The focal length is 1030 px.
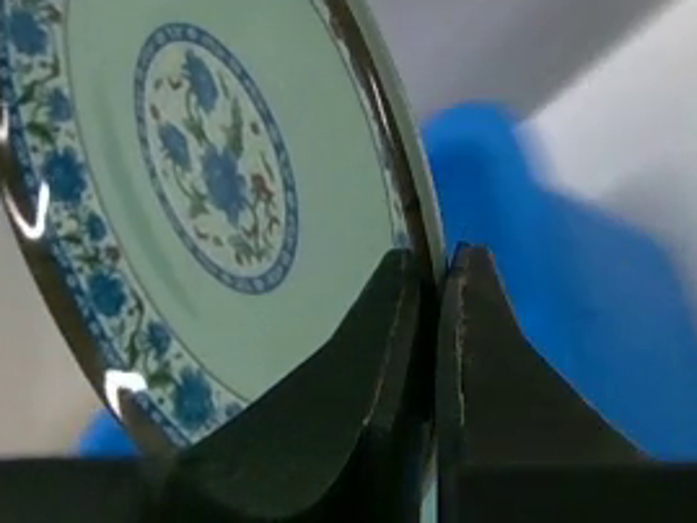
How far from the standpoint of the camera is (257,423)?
0.289ft

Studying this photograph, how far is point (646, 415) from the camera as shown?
0.35 m

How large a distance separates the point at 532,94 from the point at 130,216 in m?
0.36

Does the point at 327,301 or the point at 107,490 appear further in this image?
the point at 327,301

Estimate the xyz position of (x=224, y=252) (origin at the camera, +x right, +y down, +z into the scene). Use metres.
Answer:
(-0.022, -0.002, 0.191)

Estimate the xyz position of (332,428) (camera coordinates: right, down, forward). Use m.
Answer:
(-0.001, 0.013, 0.086)

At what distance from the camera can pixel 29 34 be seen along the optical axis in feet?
0.65

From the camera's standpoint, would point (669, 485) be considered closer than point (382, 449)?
Yes

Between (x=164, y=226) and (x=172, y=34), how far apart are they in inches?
1.65

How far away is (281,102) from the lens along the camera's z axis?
16.0 centimetres

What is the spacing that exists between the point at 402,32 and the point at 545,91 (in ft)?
0.28

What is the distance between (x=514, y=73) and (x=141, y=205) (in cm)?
37.0

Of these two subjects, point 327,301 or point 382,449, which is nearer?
point 382,449

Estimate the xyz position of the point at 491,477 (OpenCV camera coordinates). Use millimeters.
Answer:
(5, 7, 34)

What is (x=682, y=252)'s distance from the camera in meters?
0.44

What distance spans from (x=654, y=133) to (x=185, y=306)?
315 mm

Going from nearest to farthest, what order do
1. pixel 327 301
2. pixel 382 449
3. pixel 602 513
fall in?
pixel 602 513 → pixel 382 449 → pixel 327 301

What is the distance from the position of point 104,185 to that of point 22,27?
34 millimetres

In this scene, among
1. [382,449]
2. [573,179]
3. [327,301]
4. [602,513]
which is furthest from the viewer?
[573,179]

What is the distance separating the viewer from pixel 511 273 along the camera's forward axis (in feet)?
1.15

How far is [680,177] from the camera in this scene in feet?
1.46

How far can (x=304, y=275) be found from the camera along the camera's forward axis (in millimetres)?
175

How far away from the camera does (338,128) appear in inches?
6.02
